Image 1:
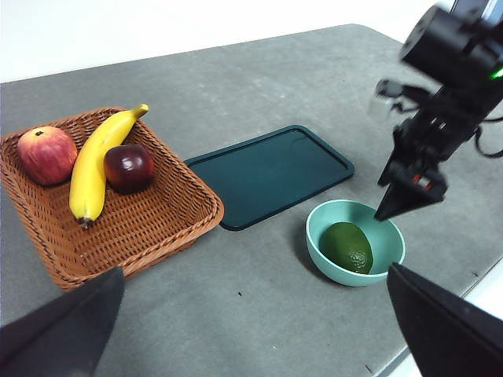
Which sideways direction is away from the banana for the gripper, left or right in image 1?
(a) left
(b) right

b

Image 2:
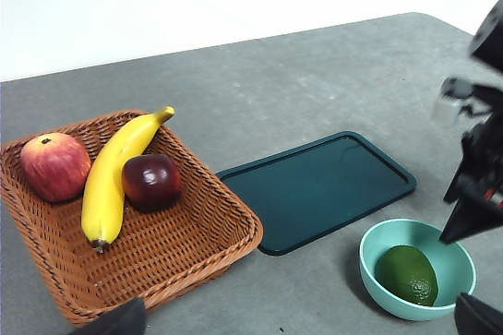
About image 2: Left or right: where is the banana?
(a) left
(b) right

a

